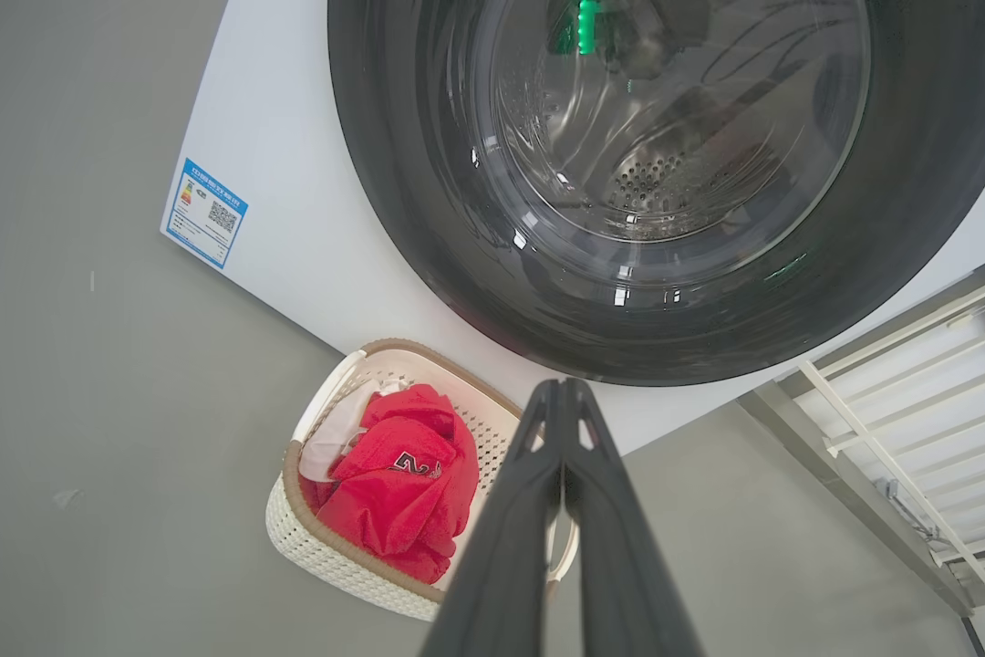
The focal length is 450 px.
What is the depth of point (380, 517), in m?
0.373
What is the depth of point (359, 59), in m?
0.319
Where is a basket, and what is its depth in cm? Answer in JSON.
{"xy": [392, 359], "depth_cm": 47.3}
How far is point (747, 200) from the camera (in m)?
0.386
